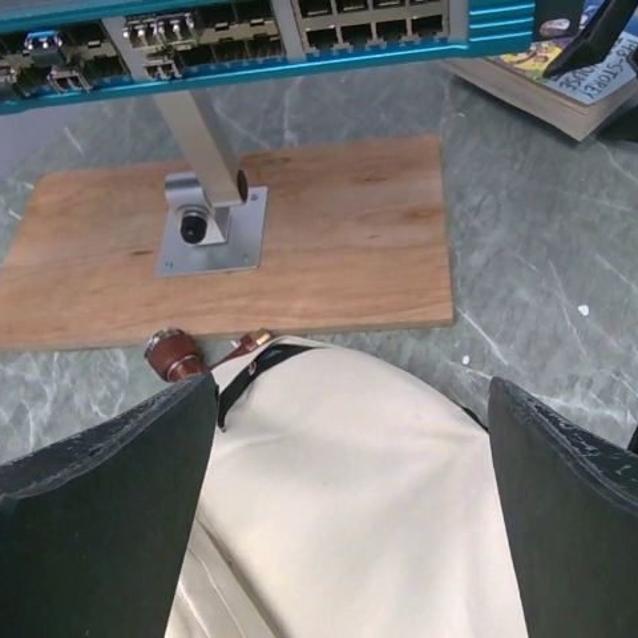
Depth-wise, along the approach, the wooden board near (354, 266) lies in front of the fingers by 10.9 inches.
